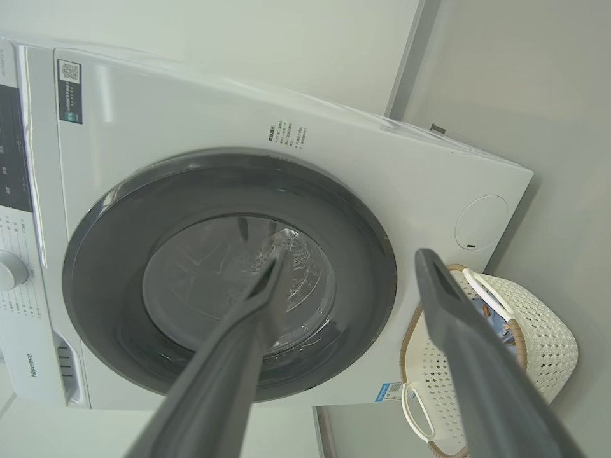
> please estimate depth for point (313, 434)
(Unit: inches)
51.0 in
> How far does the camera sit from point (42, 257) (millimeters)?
440 mm
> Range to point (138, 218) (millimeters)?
400 mm
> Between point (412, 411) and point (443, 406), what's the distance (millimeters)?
61 mm
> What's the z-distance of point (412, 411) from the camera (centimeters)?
54.2 cm
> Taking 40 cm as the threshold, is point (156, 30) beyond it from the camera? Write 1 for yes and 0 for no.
1
